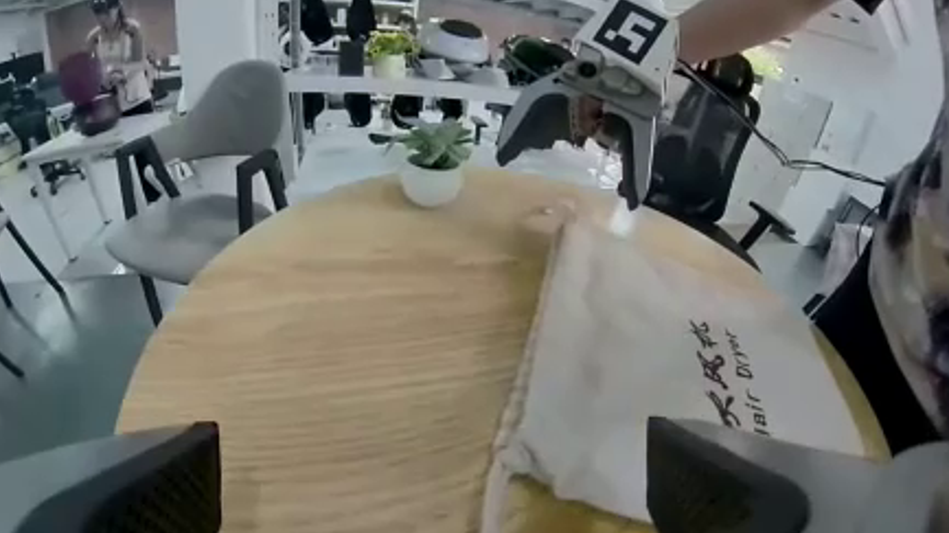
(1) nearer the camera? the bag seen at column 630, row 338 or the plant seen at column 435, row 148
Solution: bag
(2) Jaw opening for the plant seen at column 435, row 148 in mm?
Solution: 55
